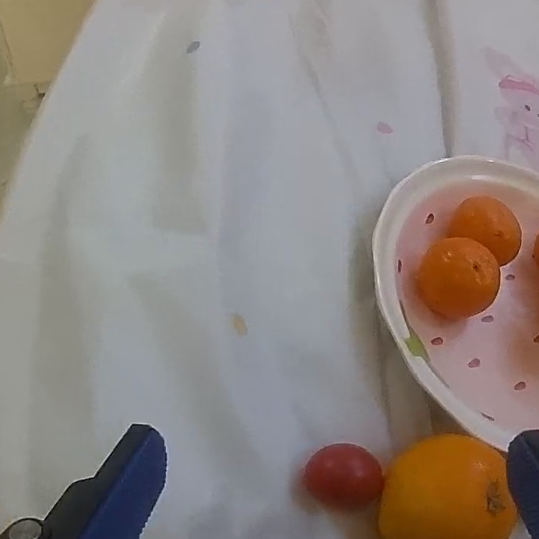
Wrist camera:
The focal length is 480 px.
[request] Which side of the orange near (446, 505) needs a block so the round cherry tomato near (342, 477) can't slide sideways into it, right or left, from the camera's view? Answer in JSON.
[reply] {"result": "left"}
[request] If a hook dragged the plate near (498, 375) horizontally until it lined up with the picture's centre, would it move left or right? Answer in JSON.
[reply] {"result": "left"}
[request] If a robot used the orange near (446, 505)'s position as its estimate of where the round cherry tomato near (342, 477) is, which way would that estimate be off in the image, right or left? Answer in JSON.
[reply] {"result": "right"}
